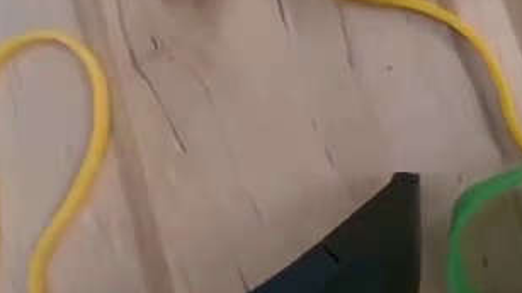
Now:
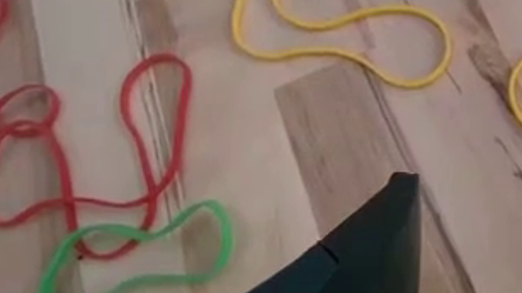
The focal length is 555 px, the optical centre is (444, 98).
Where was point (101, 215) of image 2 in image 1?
out of view
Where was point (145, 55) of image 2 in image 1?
out of view
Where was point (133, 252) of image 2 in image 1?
out of view
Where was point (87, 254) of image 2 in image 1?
out of view
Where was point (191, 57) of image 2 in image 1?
out of view
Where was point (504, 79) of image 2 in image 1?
out of view
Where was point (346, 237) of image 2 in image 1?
on the gripper
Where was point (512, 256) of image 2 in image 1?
out of view
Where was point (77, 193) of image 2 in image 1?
out of view
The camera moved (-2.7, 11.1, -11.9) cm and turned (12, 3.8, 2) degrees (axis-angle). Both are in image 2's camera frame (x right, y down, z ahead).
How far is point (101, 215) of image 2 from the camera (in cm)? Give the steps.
In image 1: out of view, so can't triangulate
Depth ≈ 20.5 cm
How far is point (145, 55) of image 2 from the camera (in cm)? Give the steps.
In image 1: out of view, so can't triangulate
Depth ≈ 22.3 cm
